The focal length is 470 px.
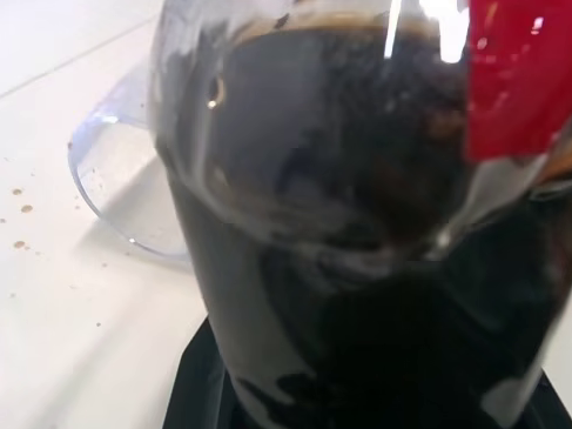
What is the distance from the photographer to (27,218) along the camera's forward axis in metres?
0.187

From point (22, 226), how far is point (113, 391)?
87mm

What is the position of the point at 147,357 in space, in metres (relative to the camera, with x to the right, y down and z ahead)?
(-0.042, 0.044, 0.142)

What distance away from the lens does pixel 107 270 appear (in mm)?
167

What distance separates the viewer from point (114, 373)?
13.8 cm

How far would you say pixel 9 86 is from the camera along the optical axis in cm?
26.6

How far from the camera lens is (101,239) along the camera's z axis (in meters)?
0.178

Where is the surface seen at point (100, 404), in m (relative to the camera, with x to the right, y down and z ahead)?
(-0.052, 0.054, 0.131)

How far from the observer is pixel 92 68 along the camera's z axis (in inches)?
11.15

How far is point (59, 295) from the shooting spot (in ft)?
0.521

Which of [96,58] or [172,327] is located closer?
[172,327]

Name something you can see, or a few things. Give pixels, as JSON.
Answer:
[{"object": "wine glass", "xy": [122, 175]}]

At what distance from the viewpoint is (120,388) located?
0.441ft

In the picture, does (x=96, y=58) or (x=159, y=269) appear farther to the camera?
(x=96, y=58)

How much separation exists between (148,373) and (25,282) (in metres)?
0.060

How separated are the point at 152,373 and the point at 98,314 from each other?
30 mm

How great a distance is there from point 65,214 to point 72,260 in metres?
0.027
